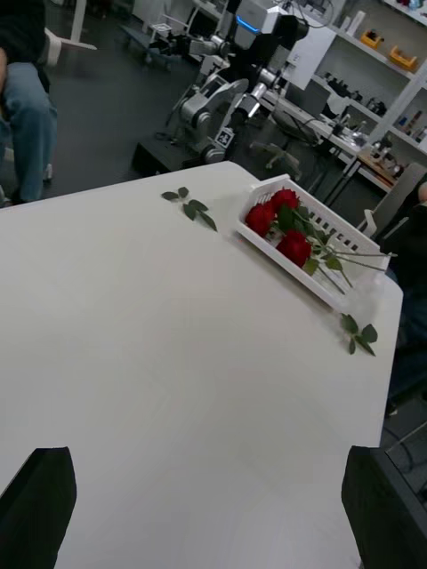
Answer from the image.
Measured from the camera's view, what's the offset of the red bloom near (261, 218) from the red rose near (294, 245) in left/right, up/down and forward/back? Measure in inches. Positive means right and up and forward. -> (-2.6, +2.9, +1.9)
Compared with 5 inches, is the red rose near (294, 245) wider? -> Nope
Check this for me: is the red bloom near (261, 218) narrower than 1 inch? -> Nope
